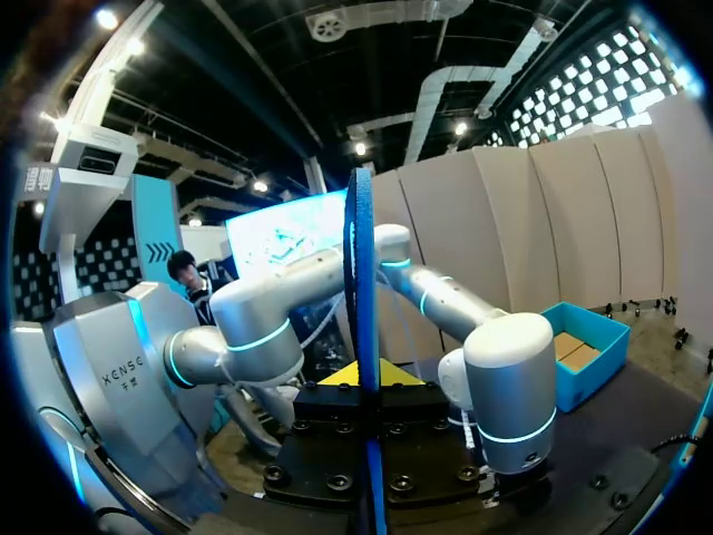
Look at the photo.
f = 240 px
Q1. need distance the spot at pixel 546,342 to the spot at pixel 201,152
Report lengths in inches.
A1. 262.8 inches

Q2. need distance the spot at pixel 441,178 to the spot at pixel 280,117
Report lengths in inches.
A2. 182.1 inches

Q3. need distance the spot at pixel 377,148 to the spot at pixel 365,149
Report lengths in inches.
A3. 16.5 inches

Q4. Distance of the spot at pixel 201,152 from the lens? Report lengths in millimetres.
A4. 4084 millimetres

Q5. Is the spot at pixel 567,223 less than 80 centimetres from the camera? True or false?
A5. False

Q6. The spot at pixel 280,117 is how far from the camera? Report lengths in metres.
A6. 4.228 metres

